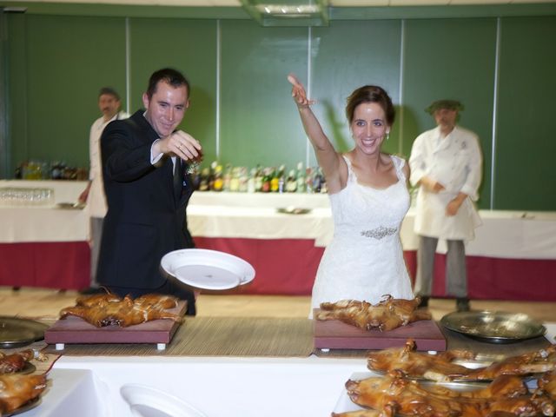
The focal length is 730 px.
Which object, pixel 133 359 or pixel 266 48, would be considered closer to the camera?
pixel 133 359

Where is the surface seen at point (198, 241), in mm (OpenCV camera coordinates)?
(-597, 251, 5516)

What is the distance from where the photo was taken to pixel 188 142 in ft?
6.07

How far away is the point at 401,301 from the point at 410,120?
209 inches

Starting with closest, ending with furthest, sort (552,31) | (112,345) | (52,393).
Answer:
(52,393) → (112,345) → (552,31)

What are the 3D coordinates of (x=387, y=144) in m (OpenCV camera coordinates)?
(1.04, -0.60, 6.94)

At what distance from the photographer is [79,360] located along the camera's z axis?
1.66m

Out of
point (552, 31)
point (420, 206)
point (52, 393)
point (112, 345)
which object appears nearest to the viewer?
point (52, 393)

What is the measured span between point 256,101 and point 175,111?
4878mm

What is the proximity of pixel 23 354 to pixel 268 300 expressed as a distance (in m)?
4.07

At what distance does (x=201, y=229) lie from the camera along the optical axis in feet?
17.9

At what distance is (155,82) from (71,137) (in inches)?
206

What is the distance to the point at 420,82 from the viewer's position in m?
6.96

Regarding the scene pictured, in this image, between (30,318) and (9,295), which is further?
(9,295)

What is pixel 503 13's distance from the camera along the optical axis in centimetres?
671

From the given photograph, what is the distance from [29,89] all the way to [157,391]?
21.2 feet

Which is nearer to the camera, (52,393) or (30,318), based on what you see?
(52,393)

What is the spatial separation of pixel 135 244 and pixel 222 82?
4954 millimetres

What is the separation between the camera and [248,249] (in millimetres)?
5441

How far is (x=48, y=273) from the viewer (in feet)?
18.5

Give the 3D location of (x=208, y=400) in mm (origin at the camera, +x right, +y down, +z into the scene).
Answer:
(-156, 432, 1656)

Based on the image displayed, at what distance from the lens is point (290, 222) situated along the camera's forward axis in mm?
5398

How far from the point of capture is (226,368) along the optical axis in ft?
5.40
